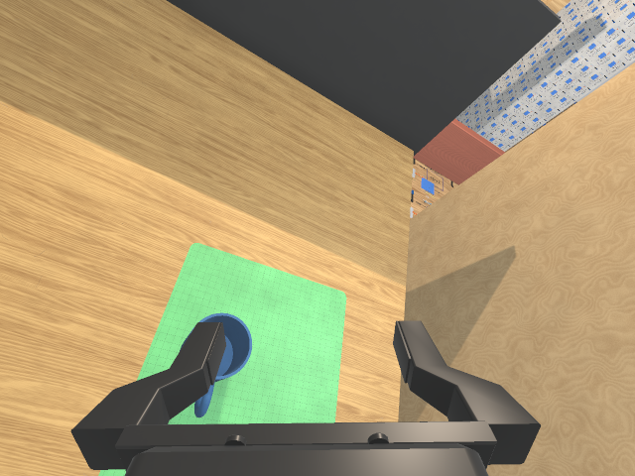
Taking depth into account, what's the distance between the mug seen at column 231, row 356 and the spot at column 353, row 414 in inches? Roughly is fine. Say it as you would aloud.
eight inches
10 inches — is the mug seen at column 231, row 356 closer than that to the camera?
no
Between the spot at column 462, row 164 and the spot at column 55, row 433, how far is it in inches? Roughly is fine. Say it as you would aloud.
eighty-one inches
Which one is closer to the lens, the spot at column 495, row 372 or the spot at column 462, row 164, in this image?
the spot at column 495, row 372
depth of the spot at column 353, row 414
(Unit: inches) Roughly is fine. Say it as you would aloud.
nineteen inches
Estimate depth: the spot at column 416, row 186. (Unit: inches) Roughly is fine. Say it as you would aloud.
seventy-three inches
